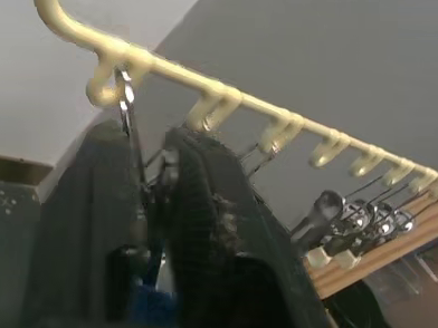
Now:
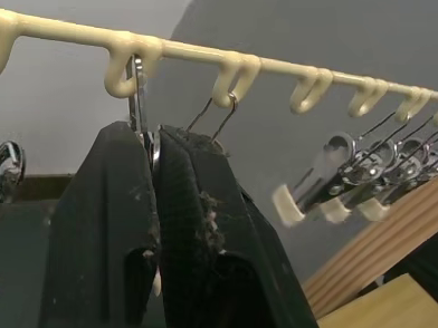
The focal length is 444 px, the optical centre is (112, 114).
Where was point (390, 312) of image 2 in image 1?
out of view
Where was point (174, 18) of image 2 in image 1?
[161, 33]
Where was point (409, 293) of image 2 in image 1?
out of view
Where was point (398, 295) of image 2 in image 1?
out of view
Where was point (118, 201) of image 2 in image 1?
on the gripper
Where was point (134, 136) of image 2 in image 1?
on the gripper
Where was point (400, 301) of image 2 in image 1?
out of view
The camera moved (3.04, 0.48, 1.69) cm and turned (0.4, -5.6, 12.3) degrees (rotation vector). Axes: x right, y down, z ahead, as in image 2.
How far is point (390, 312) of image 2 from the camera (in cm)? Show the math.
In image 1: out of view, so can't triangulate
Depth by eye ≈ 42.5 cm
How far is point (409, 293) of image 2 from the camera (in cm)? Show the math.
In image 1: out of view, so can't triangulate
Depth by eye ≈ 45.3 cm
